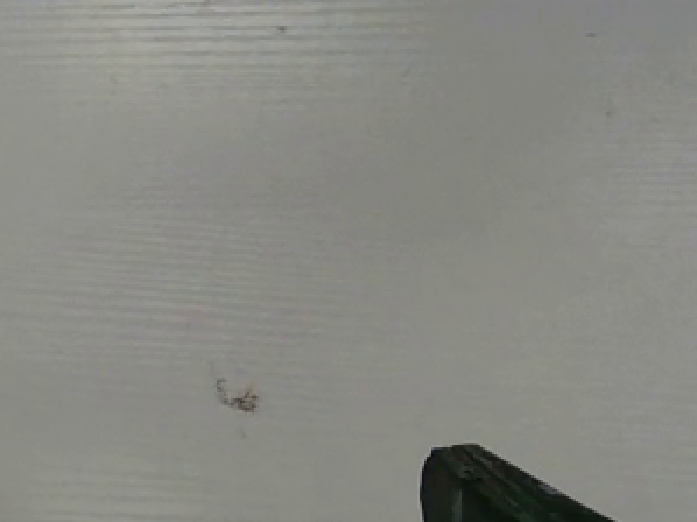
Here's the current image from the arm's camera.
Is the spot at pixel x=301, y=271 at less than 100 mm from the camera?
[A] Yes [B] No
B
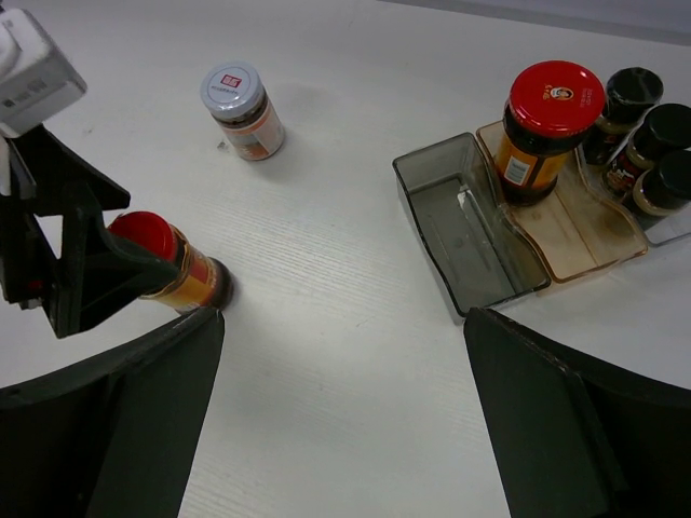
Is the spot at pixel x=263, y=232 at less than 780 mm from the camera?
[A] Yes [B] No
A
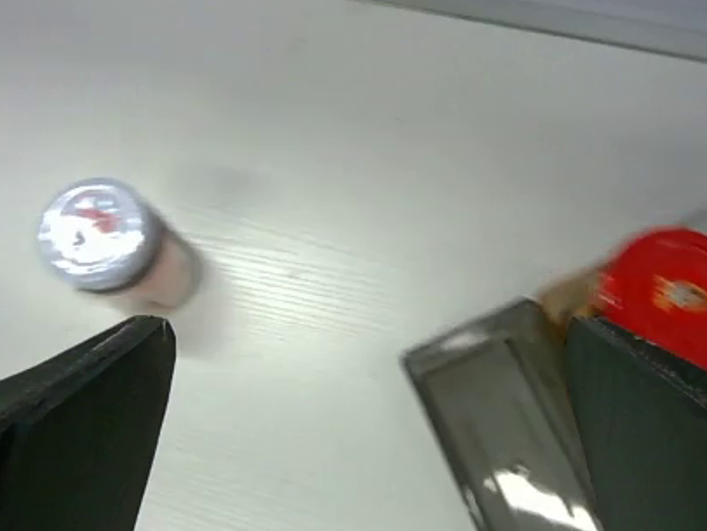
Is the red-lidded jar at x=680, y=293 at less than 680 mm from the camera?
[A] Yes [B] No
A
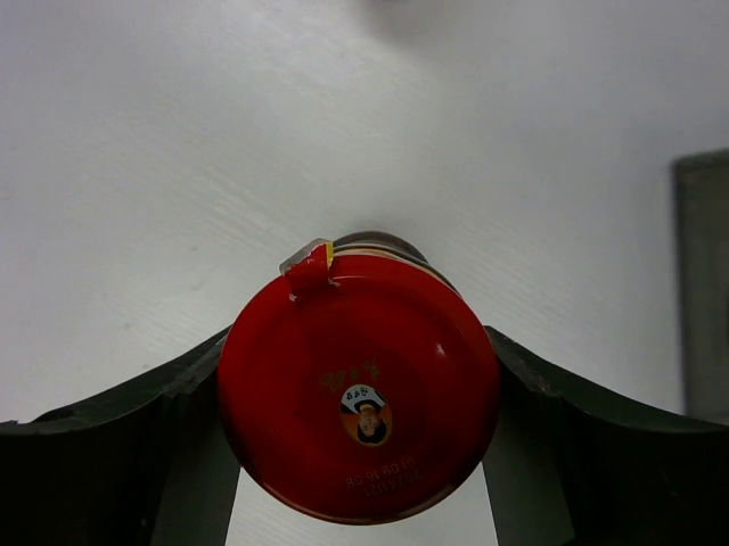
Is the red-lidded jar at x=359, y=415 at less than 200 mm from the camera?
[A] Yes [B] No
A
